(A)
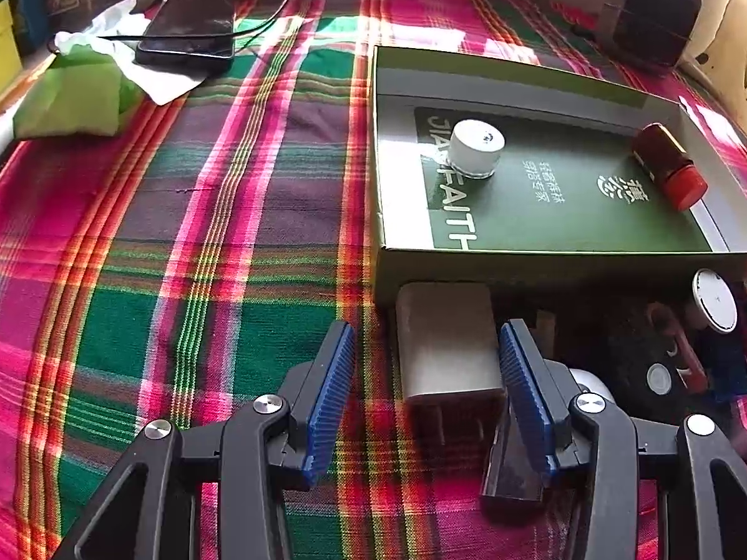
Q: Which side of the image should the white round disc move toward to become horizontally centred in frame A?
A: left
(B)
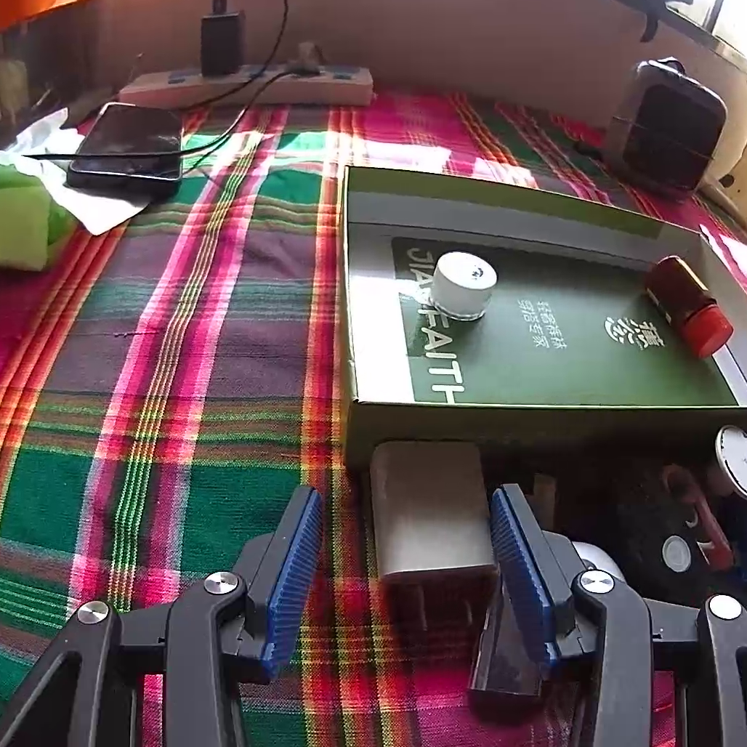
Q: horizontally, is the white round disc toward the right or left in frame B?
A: right
